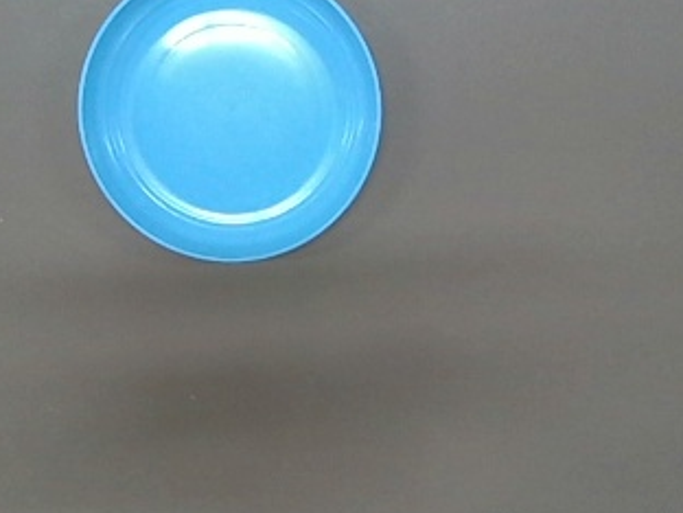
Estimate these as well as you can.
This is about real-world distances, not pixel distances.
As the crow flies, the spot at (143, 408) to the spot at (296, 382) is 11 cm.
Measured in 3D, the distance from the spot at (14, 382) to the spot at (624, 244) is 45 cm.
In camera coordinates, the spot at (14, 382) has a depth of 60 cm.
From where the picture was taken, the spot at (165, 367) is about 61 cm away.
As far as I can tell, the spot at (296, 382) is 62 cm from the camera.
